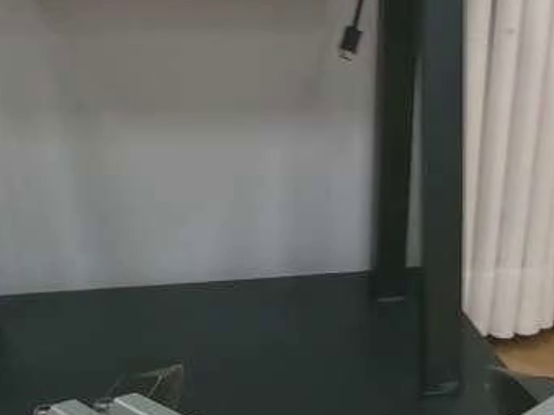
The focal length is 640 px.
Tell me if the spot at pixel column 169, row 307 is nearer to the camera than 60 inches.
Yes.
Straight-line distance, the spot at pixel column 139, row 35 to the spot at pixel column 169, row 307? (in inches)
13.7 inches.
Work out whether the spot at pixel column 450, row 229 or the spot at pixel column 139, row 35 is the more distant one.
The spot at pixel column 139, row 35.
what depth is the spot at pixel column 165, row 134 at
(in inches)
34.1 inches.
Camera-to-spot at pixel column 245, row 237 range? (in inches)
36.6 inches.
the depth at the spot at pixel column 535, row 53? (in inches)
29.1 inches.
